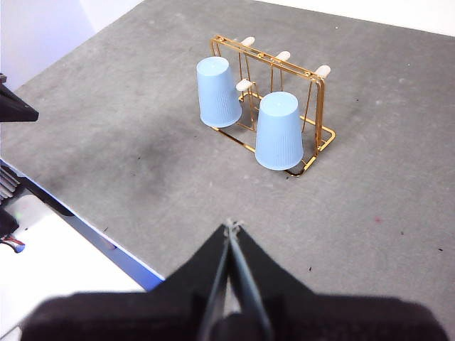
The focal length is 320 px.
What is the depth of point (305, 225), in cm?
50.7
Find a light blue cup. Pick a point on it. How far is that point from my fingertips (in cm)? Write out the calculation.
Where the fingertips would meet: pixel (235, 246), depth ≈ 12.3 cm
Light blue cup: pixel (220, 106), depth ≈ 54.2 cm
Ahead = object depth − fingertip depth = 54.2 − 12.3 = 41.9 cm
Right of the fingertips ≈ -2.2 cm
Down from the fingertips ≈ -13.6 cm
Distance = √(ahead² + right² + down²) = √(41.9² + (-2.2)² + (-13.6)²) = 44.1 cm
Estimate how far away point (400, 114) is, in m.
0.610
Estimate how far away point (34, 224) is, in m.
0.578
